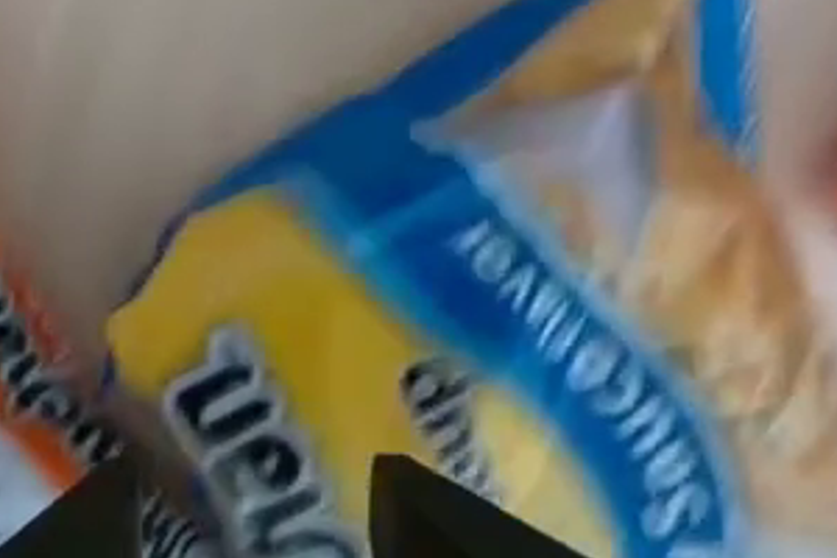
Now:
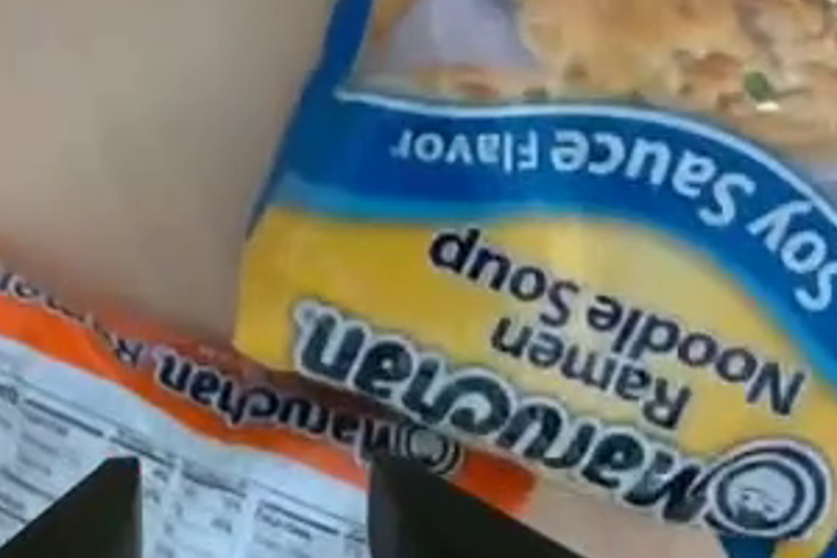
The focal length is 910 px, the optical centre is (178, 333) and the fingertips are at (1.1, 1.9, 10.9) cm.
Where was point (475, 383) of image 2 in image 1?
[339, 547]
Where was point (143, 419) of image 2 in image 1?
out of view
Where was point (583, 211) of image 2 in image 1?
[561, 435]
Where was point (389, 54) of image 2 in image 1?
[515, 137]
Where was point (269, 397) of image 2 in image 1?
[72, 401]
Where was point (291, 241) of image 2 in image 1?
[265, 247]
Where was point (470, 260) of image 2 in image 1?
[438, 410]
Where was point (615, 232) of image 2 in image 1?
[568, 478]
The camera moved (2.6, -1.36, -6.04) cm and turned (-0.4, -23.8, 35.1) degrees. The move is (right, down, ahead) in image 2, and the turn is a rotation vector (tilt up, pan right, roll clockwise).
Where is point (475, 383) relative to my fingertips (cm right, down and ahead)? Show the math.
In image 1: (339, 547)
Lens distortion: small
With the camera's turn undone = (339, 547) rotated by (0.4, 23.8, -35.1) degrees = (884, 296)
Parallax in x = 884 − 475 = 409 px
Pixels from centre = 884 − 178 = 706 px
Depth = (focal length × move right − pixels from centre × move ahead) / parallax = (910 × 2.6 − 706 × (-6.04)) / 409 = (2366 − (-4264.24)) / 409 = 6630.24 / 409 = 16.2 cm
Right of the camera = (x − centre x) × depth / focal length = (475 − 178) × 16.2 / 910 = 5.3 cm
Down from the camera = (y − centre y) × depth / focal length = (383 − 333) × 16.2 / 910 = 0.9 cm
From the fingertips = (right, down, depth) − fingertips = (5.3, 0.9, 16.2) − (1.1, 1.9, 10.9) = (4.2, -1.0, 5.3) cm
Between the fingers? no
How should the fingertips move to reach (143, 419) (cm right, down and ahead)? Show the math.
In image 1: out of view, so can't triangulate
Estimated depth ≈ 17.9 cm
Right of the camera = (x − centre x) × depth / focal length = (143 − 178) × 17.9 / 910 = -0.7 cm
Down from the camera = (y − centre y) × depth / focal length = (419 − 333) × 17.9 / 910 = 1.7 cm
From the fingertips = (right, down, depth) − fingertips = (-0.7, 1.7, 17.9) − (1.1, 1.9, 10.9) = (-1.8, -0.2, 7.0) cm
Between the fingers? no
